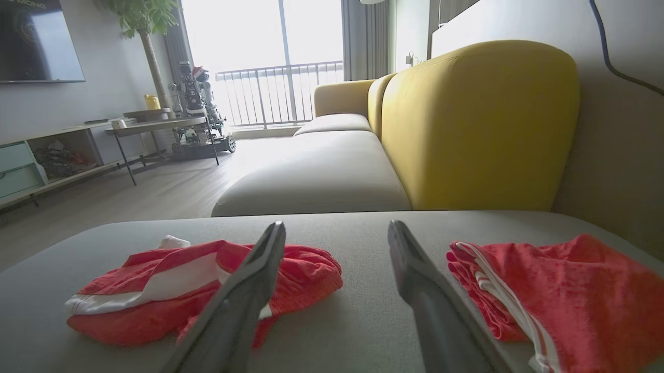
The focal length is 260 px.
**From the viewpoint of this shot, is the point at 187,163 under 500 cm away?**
yes

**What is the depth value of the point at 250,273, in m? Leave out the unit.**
0.082

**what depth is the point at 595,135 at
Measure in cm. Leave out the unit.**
45.9

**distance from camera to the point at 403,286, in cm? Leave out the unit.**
8.7

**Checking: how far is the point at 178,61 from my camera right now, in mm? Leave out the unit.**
3161

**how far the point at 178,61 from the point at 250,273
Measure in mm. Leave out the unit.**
3961

